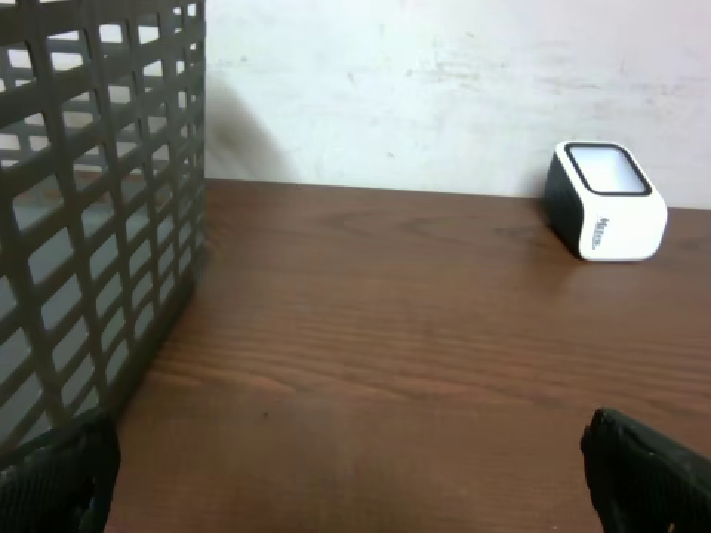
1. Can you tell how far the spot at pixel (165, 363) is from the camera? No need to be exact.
About 34 cm from the camera.
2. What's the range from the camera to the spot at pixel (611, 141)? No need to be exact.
Looks like 57 cm.
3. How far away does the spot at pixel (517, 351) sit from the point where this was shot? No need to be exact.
Somewhere near 37 cm.
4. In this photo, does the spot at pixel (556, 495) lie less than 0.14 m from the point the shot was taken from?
No.
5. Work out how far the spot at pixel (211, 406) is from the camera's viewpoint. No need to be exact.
About 31 cm from the camera.
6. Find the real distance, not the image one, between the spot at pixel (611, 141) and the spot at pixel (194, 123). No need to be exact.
48 cm
